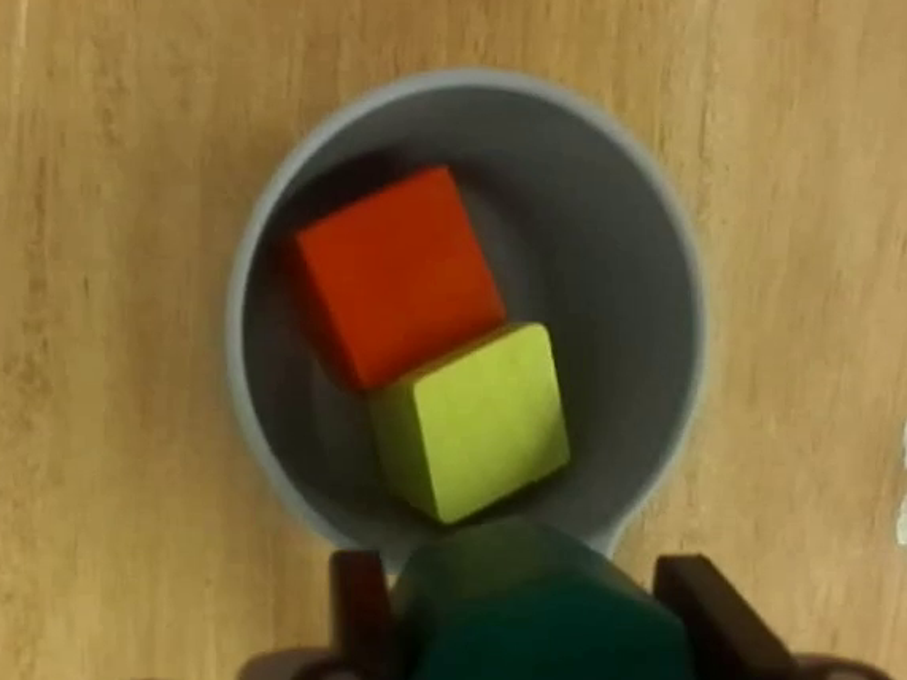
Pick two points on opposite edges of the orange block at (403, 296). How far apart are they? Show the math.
Actual span ≈ 3.4 cm
Opposite edges: (358, 199), (434, 360)
Span in the image = √((434 − 358)² + (360 − 199)²) = 178 px
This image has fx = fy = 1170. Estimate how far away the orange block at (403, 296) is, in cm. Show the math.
Depth = focal length × actual span / span in the image = 1170 × 3.4 / 178 = 22.3 cm
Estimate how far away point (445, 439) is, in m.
0.22
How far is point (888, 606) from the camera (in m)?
0.29
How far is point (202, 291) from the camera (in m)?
0.24
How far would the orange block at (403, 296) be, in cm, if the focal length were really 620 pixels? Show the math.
Depth = focal length × actual span / span in the image = 620 × 3.4 / 178 = 11.8 cm
